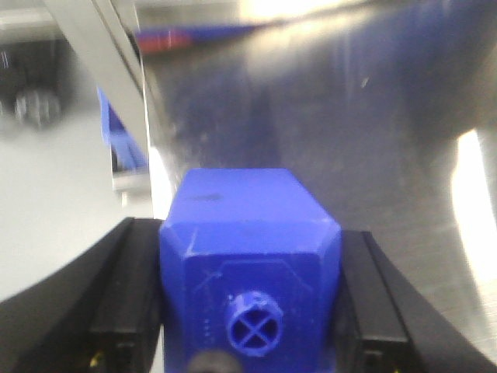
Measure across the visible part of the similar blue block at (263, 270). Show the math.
Actual span ~ 4.1 cm
Edge pixels: (161, 270), (338, 270)
Span in the image = 338 - 161 = 177 px
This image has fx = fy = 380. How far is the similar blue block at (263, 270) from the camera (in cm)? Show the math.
Depth = focal length * actual span / span in the image = 380 * 4.1 / 177 = 8.8 cm
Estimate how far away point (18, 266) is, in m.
1.263
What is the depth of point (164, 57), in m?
0.473
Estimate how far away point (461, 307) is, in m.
0.328
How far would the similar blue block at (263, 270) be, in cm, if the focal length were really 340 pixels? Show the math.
Depth = focal length * actual span / span in the image = 340 * 4.1 / 177 = 7.9 cm
